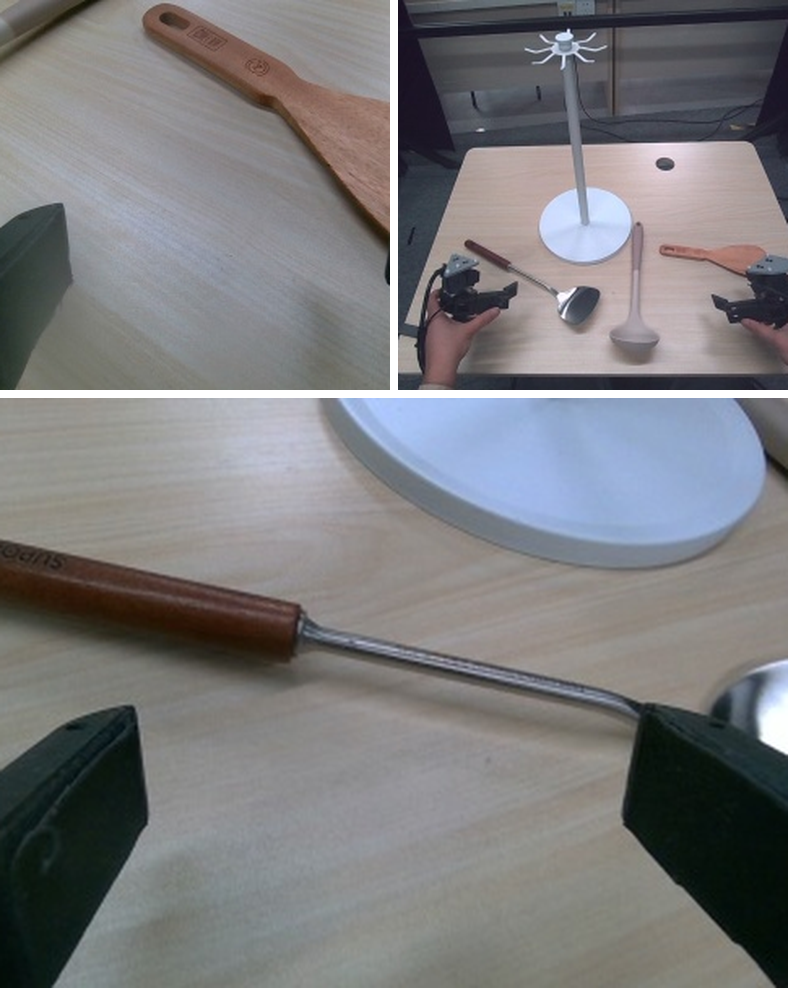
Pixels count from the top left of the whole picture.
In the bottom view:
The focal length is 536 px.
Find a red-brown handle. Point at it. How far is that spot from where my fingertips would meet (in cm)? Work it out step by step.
Where the fingertips would meet: pixel (378, 728), depth ≈ 11.4 cm
Red-brown handle: pixel (75, 586), depth ≈ 14.7 cm
Forward = object depth − fingertip depth = 14.7 − 11.4 = 3.3 cm
Right of the fingertips ≈ -8.1 cm
Down from the fingertips ≈ -3.7 cm
Total distance = √(forward² + right² + down²) = √(3.3² + (-8.1)² + (-3.7)²) = 9.5 cm
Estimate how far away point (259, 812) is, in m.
0.142
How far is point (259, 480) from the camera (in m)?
0.211
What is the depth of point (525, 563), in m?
0.206
